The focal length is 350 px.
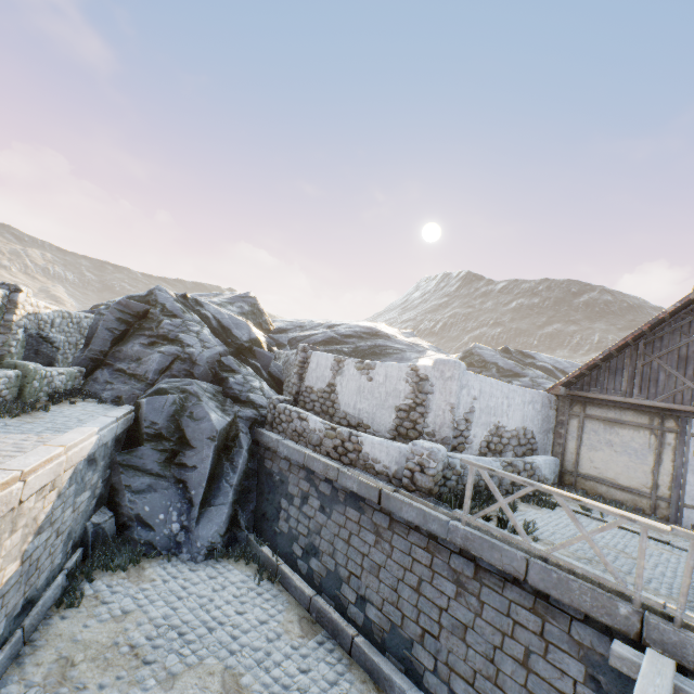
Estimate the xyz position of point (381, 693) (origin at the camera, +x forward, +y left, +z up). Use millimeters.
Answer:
(6434, -633, -6424)

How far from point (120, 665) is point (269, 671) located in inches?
102

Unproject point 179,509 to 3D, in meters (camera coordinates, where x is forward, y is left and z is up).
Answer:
(10.03, 4.84, -4.69)

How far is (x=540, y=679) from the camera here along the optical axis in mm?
5195

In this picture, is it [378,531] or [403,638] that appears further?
[378,531]

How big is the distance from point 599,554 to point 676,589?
1.75 metres

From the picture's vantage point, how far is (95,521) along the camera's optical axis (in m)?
9.02

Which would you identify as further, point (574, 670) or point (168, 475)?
point (168, 475)

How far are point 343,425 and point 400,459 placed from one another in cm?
317

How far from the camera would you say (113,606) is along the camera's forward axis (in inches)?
289

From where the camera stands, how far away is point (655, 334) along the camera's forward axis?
947 centimetres

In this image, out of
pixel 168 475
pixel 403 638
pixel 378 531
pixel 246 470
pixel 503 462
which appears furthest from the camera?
pixel 246 470

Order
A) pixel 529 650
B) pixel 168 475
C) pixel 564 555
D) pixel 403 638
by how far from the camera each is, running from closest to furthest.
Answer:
1. pixel 529 650
2. pixel 564 555
3. pixel 403 638
4. pixel 168 475

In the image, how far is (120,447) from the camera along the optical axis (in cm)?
1055

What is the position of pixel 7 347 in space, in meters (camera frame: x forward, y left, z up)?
(9.42, 9.23, -0.01)

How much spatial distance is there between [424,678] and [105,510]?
29.5 ft

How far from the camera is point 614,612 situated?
475 centimetres

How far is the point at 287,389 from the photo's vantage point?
14.0 metres

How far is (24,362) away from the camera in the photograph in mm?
9328

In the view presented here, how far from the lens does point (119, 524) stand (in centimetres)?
995

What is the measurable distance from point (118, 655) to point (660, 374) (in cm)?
1371

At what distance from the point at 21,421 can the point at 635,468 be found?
51.2 feet

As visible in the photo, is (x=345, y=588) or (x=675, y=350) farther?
(x=675, y=350)
